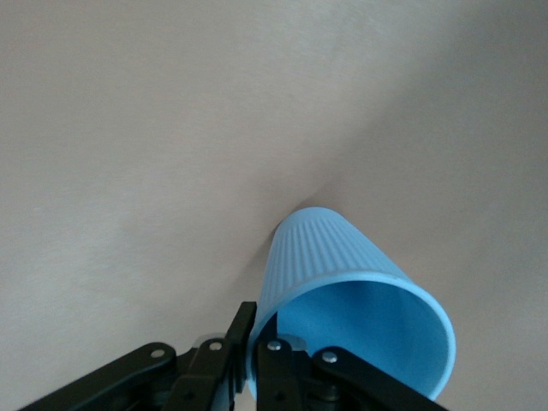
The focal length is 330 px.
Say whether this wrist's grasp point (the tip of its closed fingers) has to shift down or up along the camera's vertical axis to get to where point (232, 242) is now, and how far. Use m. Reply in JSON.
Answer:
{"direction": "up", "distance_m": 0.039}

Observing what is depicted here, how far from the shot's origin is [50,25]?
7.82 inches

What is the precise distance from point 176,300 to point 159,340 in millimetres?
35

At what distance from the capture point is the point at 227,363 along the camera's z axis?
0.348 feet

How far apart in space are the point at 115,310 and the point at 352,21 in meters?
0.256

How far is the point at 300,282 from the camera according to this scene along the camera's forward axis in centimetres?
12.8

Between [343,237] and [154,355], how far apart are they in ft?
0.344

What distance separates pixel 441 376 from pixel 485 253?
0.150m

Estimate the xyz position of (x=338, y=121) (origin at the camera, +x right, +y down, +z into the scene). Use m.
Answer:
(0.042, -0.059, 0.224)

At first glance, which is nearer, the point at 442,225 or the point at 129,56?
the point at 129,56

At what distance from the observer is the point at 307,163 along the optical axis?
22.7cm

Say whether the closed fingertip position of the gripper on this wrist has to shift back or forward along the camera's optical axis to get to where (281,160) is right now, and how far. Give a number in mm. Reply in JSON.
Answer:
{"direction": "forward", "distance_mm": 60}

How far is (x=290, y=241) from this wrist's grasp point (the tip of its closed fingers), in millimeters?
51

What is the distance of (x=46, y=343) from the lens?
0.790ft

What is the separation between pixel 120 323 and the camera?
240 millimetres

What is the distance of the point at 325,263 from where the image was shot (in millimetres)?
139

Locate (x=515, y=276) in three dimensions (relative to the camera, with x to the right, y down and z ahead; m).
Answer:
(0.189, 0.053, 0.259)

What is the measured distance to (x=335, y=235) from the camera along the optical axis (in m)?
0.177

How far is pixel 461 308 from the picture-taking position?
0.854ft

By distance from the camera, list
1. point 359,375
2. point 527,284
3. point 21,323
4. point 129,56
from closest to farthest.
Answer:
point 359,375 → point 129,56 → point 21,323 → point 527,284

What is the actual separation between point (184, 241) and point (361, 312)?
0.127 meters

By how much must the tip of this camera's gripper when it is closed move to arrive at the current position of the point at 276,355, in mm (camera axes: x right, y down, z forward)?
(10, -13, -52)

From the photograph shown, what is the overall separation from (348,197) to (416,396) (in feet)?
0.510

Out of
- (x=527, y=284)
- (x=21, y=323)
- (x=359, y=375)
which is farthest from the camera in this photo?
(x=527, y=284)

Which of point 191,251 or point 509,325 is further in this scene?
point 509,325

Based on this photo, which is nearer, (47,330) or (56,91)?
(56,91)

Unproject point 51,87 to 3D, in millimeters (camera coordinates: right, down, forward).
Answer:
(-141, -76, 206)
